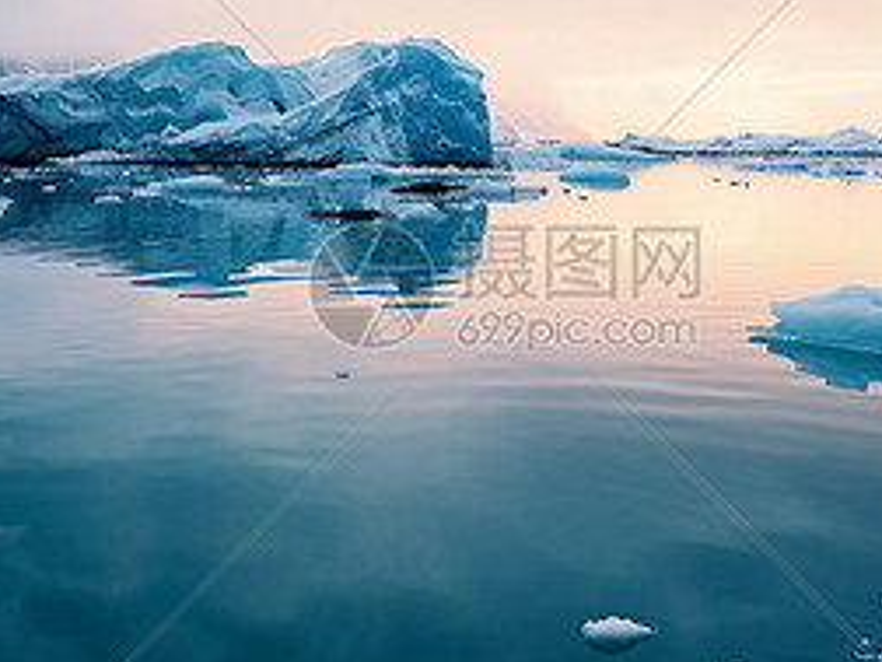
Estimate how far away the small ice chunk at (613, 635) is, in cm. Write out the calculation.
Endpoints: (581, 637), (653, 628)
Actual size ≈ 26.9 cm
Apparent size = sqrt((653 - 581)^2 + (637 - 628)^2) = 73 px
Focal length ≈ 950 px
Distance = focal length * actual size / apparent size = 950 * 26.9 / 73 = 350.1 cm
